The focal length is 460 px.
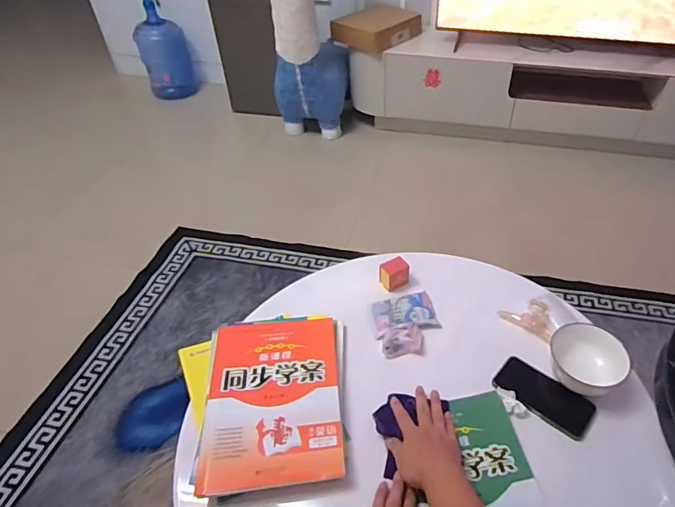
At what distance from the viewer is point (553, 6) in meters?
1.875

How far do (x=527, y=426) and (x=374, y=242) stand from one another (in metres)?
1.070

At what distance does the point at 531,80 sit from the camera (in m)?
1.971

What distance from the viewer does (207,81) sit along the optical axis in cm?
269.4

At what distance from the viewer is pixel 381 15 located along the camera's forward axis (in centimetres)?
216.5

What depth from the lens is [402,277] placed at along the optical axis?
95.1 centimetres

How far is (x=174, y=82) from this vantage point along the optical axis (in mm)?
2618

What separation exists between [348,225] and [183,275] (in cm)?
60.6

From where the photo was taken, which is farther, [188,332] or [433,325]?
[188,332]

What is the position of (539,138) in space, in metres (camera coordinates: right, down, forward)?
(0.988, -0.562, 2.130)

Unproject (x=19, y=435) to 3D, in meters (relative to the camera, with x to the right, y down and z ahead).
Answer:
(-0.744, 0.433, 1.172)

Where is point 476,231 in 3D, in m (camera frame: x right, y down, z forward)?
(0.551, -0.086, 1.745)

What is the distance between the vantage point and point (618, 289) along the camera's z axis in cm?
140.5

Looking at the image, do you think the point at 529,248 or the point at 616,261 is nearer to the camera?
the point at 616,261

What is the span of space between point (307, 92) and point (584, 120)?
1300mm

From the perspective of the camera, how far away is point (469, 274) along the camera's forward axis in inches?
39.19

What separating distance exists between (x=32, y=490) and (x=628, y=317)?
65.76 inches

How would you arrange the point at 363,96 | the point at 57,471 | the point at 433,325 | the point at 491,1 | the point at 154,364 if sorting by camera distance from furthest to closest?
the point at 363,96
the point at 491,1
the point at 154,364
the point at 57,471
the point at 433,325

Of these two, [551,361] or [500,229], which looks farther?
[500,229]

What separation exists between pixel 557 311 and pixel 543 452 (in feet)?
0.934

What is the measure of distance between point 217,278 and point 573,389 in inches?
47.23

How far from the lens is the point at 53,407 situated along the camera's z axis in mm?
1230

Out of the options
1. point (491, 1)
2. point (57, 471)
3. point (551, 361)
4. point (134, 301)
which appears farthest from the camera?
point (491, 1)
